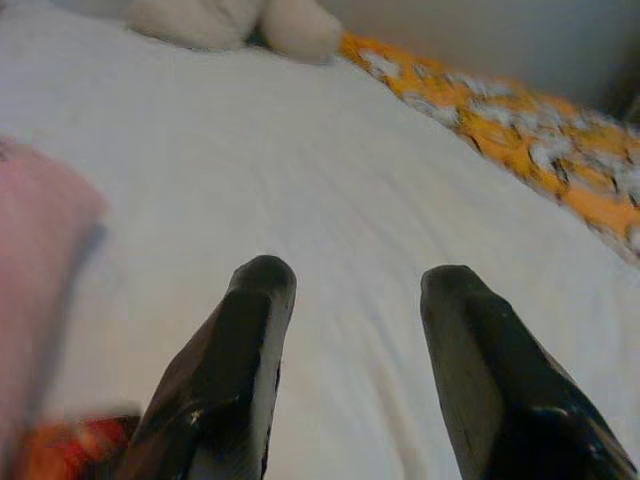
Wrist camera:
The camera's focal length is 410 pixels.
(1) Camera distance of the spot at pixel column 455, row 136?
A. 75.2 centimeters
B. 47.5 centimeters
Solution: A.
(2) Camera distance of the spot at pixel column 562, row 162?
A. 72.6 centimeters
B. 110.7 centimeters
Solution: A.
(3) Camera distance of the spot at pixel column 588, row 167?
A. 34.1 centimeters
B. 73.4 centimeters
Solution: B.
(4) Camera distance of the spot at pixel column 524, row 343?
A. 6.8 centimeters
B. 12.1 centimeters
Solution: A.
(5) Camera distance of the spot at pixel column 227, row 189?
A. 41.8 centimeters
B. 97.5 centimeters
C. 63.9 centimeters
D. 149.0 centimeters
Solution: A.
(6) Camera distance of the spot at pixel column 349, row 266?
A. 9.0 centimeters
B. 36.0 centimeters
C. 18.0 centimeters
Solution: B.
